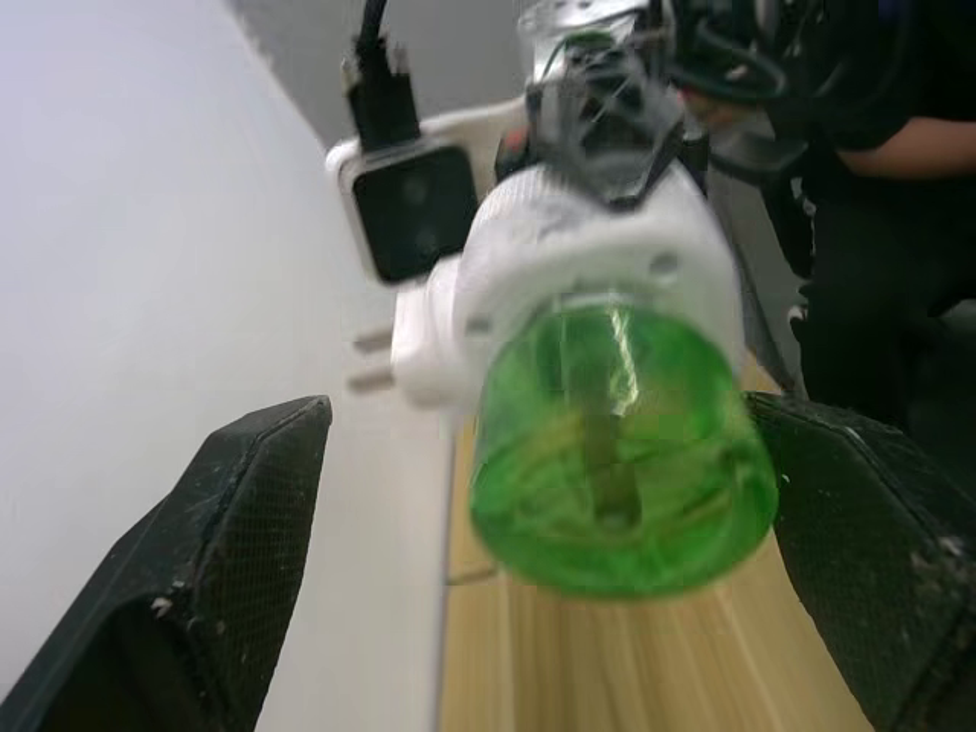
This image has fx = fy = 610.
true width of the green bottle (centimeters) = 3.9
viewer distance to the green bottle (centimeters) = 7.9
